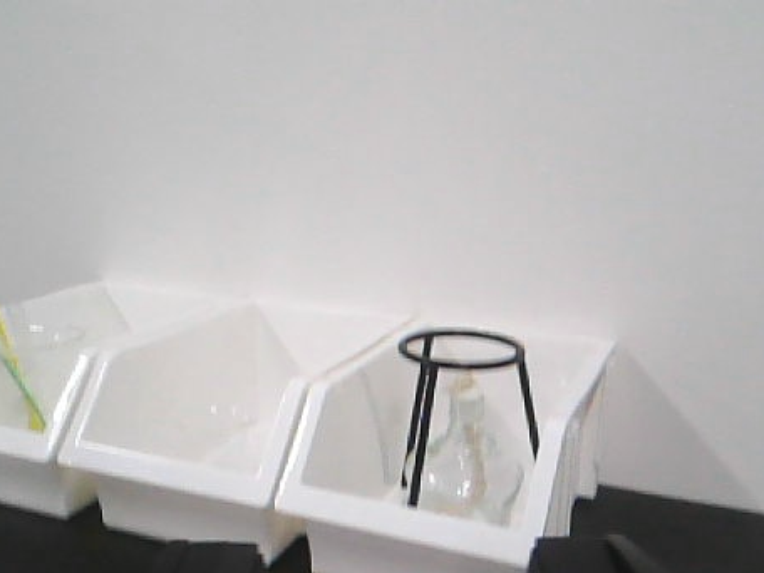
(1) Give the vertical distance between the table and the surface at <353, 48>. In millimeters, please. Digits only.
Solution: 320
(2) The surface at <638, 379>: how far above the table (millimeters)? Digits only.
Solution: 89
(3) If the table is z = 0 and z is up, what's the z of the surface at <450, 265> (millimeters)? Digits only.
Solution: 161
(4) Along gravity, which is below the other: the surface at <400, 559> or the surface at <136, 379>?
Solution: surface at <400, 559>
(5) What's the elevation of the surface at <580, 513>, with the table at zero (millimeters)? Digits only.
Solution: 0
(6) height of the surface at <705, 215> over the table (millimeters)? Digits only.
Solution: 209
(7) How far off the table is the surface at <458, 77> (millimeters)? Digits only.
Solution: 299
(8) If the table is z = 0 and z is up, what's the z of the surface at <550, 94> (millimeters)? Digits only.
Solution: 288
